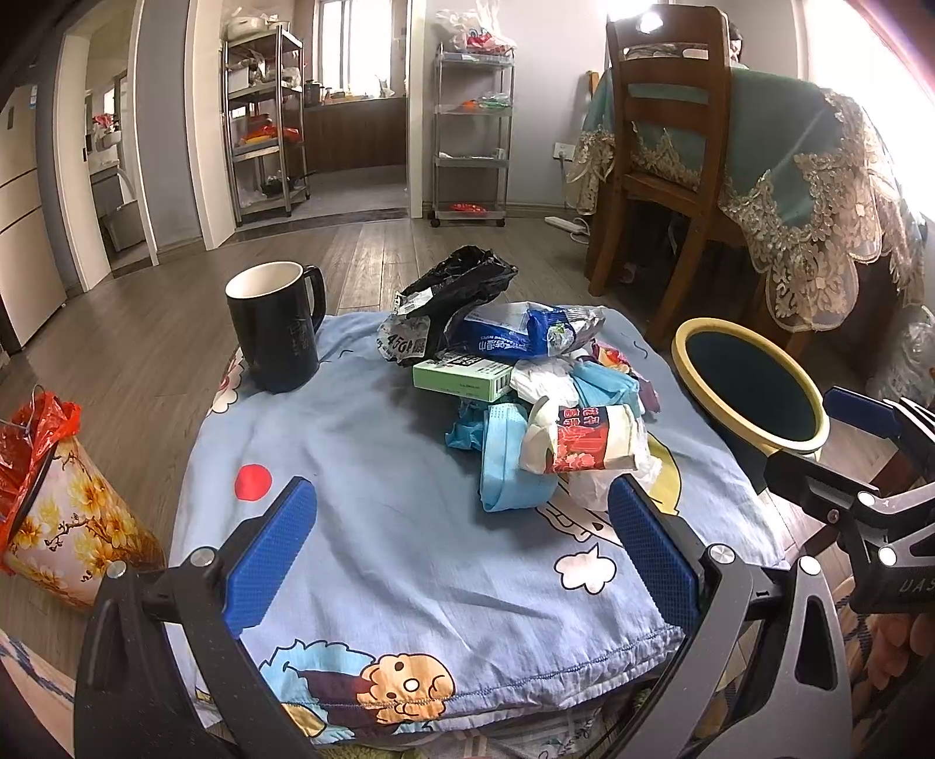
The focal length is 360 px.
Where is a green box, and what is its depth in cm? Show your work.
Position in the image: (462, 377)
Opposite edges: (415, 366), (510, 386)
Apparent size = sqrt((510 - 415)^2 + (386 - 366)^2) = 97 px
Physical size ≈ 7.6 cm
Depth = focal length * physical size / apparent size = 360 * 7.6 / 97 = 28.2 cm
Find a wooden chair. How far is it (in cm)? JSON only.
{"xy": [668, 114], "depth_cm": 55.4}
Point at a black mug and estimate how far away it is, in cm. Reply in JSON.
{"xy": [278, 327], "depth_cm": 29.5}
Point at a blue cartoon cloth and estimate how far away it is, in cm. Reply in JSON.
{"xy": [363, 467], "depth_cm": 27.6}
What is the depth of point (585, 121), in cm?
84.5
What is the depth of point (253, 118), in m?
1.622
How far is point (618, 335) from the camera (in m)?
0.420
